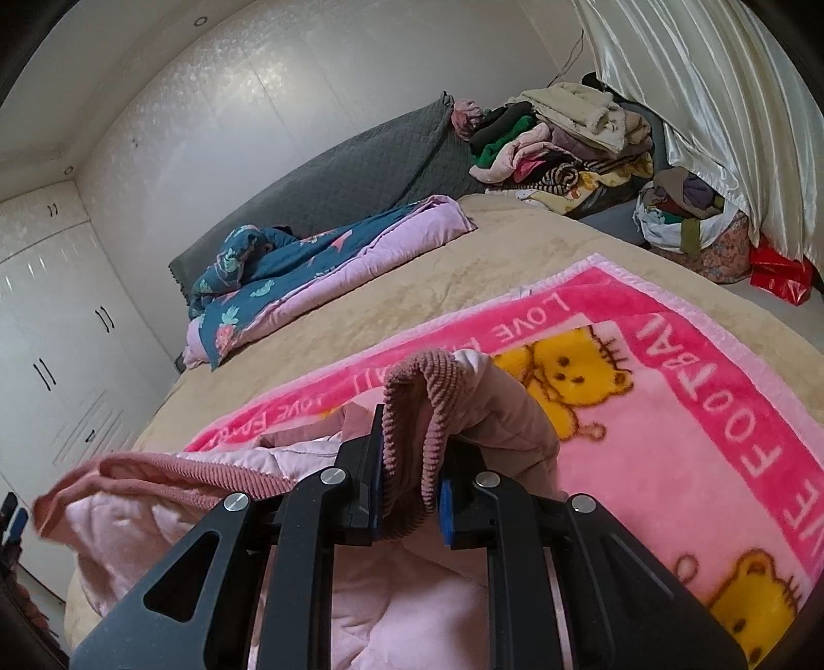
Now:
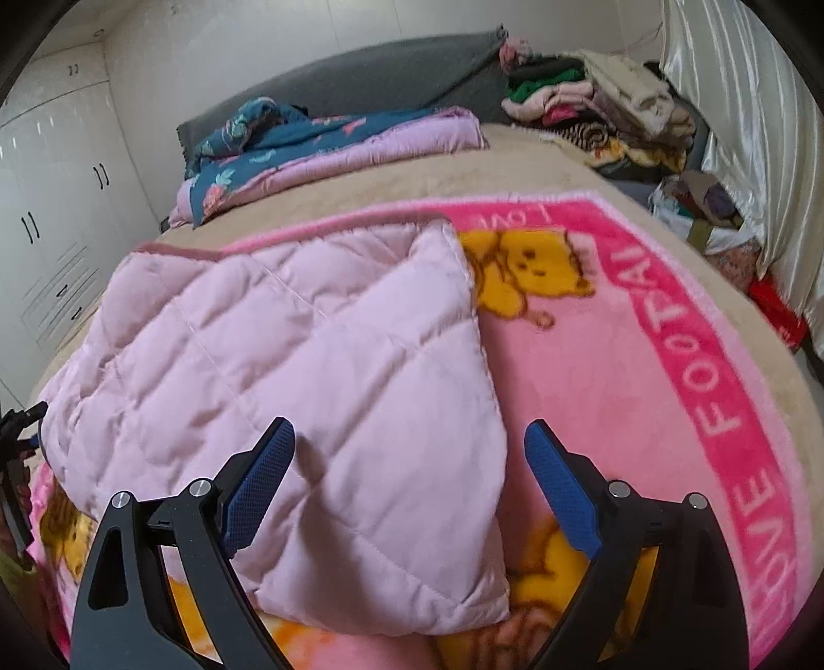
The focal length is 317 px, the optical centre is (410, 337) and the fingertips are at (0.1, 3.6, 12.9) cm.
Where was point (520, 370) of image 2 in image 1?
[588, 489]
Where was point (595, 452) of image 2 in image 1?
[662, 540]
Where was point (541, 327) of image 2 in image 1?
[595, 439]
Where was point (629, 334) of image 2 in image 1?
[671, 415]
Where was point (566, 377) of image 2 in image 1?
[628, 480]
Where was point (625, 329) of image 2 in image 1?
[667, 410]
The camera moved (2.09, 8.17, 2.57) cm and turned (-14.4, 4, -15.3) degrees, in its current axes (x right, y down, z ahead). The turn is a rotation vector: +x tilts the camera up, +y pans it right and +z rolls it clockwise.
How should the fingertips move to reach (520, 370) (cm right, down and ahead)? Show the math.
In image 1: (588, 489)
Lens distortion: too large to triangulate
Depth by eye ≈ 23.9 cm
Right of the camera ≈ 8.7 cm
Down from the camera ≈ 2.6 cm
Offset = (right, down, depth) − fingertips = (8.7, 2.6, 23.9) − (0.1, 3.6, 12.9) = (8.6, -1.0, 11.0) cm
Between the fingers? no
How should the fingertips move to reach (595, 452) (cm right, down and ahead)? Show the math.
In image 1: (662, 540)
Lens distortion: too large to triangulate
Depth by eye ≈ 17.3 cm
Right of the camera ≈ 12.1 cm
Down from the camera ≈ 7.6 cm
Offset = (right, down, depth) − fingertips = (12.1, 7.6, 17.3) − (0.1, 3.6, 12.9) = (12.0, 4.0, 4.4) cm
Between the fingers? no
